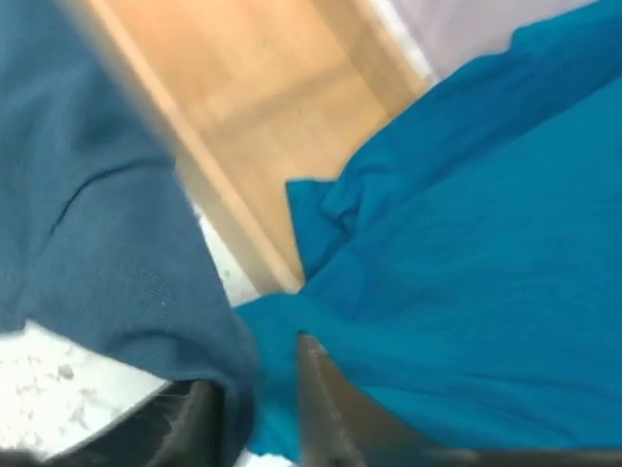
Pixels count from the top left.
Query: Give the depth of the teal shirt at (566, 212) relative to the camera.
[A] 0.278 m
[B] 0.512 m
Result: A
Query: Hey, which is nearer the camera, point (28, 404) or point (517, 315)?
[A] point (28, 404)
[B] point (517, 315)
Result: B
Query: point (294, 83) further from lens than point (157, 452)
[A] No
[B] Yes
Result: B
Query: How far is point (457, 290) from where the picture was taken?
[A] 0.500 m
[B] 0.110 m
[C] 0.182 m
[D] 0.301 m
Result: D
